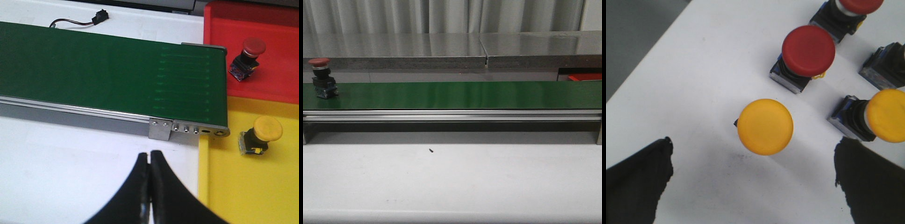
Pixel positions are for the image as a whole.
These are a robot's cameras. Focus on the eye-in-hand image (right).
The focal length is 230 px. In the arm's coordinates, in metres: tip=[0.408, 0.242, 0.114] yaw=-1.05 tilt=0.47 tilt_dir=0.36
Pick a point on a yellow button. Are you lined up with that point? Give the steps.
Yellow button: at (766, 126)
Where the gripper would land: (743, 147)
Offset right in the picture ≈ 0.011 m
Offset up in the picture ≈ 0.020 m
Picture right, in the arm's axes = (cos(yaw), sin(yaw)) = (cos(-1.05), sin(-1.05)) = (0.498, -0.867)
Picture up, in the arm's axes = (-sin(yaw), cos(yaw)) = (0.867, 0.498)
Move = offset right × picture right + offset up × picture up = 0.011 × (0.498, -0.867) + 0.020 × (0.867, 0.498) = (0.023, 0.000) m
Target = tip + move = (0.408, 0.242) + (0.023, 0.000) = (0.431, 0.242) m
Length of the move = √(0.023² + 0.000²) = 0.023 m
Lined up (within 0.02 m)? 0.023 ≥ 0.02, so no
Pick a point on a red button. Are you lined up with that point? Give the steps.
Red button: at (808, 50)
Where the gripper would land: (743, 147)
Offset right in the picture ≈ 0.040 m
Offset up in the picture ≈ 0.075 m
Picture right, in the arm's axes = (cos(yaw), sin(yaw)) = (cos(-1.05), sin(-1.05)) = (0.498, -0.867)
Picture up, in the arm's axes = (-sin(yaw), cos(yaw)) = (0.867, 0.498)
Move = offset right × picture right + offset up × picture up = 0.040 × (0.498, -0.867) + 0.075 × (0.867, 0.498) = (0.085, 0.003) m
Target = tip + move = (0.408, 0.242) + (0.085, 0.003) = (0.493, 0.245) m
Length of the move = √(0.085² + 0.003²) = 0.085 m
Lined up (within 0.02 m)? 0.085 ≥ 0.02, so no
